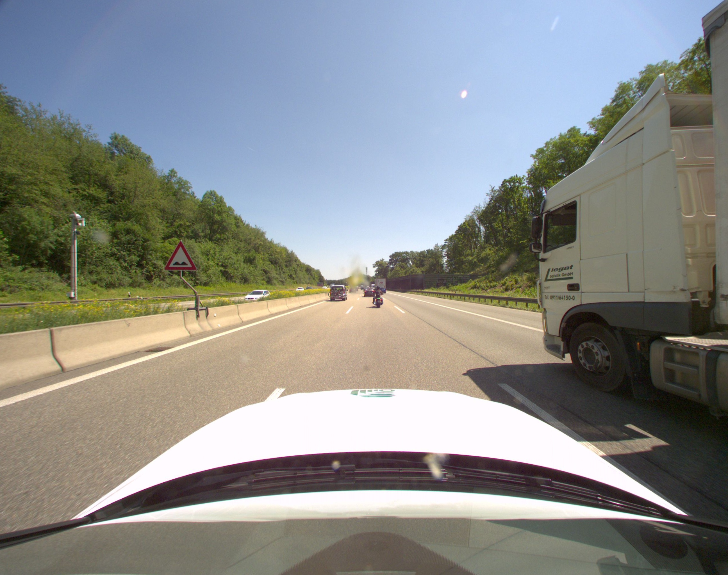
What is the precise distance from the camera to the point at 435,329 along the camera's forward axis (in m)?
9.79

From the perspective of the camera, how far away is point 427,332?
9.30 m

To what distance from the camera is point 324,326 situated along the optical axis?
1084 centimetres

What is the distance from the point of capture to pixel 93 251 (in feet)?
113

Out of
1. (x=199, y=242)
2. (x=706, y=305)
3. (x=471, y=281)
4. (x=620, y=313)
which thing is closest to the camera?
(x=706, y=305)

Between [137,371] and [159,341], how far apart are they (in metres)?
2.45

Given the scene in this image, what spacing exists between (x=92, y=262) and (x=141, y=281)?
18.5ft

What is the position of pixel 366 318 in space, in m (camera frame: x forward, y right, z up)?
(13.73, -0.16, -1.62)

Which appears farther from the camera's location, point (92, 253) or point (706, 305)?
point (92, 253)

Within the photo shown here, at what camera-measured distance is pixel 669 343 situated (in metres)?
3.03

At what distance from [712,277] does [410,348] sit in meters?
5.08

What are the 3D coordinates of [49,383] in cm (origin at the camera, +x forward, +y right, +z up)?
(453, -533, -160)

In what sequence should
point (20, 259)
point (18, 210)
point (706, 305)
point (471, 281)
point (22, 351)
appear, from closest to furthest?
1. point (706, 305)
2. point (22, 351)
3. point (20, 259)
4. point (18, 210)
5. point (471, 281)

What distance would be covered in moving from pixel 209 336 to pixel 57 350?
3839 mm

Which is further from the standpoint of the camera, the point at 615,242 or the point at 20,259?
the point at 20,259

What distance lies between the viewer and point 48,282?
27.6m

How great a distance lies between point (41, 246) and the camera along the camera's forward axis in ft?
96.0

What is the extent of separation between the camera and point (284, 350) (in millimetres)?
6762

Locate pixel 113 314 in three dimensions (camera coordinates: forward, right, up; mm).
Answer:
(7217, -6787, -750)

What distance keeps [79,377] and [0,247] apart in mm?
37158

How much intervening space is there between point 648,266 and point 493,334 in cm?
588

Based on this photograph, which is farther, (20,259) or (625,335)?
(20,259)

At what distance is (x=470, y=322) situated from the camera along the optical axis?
11.8m
